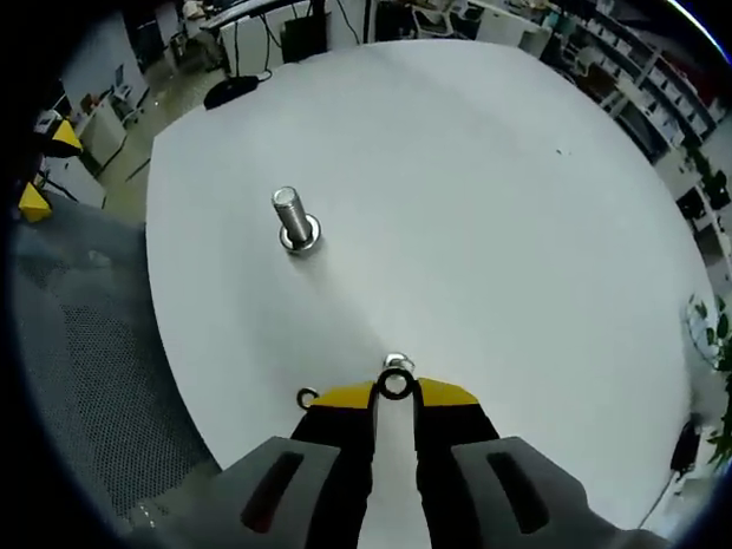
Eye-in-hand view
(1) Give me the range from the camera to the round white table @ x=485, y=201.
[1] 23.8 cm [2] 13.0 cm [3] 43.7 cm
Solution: 1
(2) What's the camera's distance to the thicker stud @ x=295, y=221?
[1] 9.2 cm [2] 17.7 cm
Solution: 2
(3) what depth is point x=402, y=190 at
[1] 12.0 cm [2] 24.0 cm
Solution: 2
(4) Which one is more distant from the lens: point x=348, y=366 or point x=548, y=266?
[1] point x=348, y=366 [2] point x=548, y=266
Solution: 2
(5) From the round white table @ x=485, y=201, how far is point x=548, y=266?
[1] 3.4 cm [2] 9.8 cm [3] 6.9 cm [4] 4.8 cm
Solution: 2
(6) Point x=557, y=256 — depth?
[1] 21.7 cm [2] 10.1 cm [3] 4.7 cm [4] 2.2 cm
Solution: 1
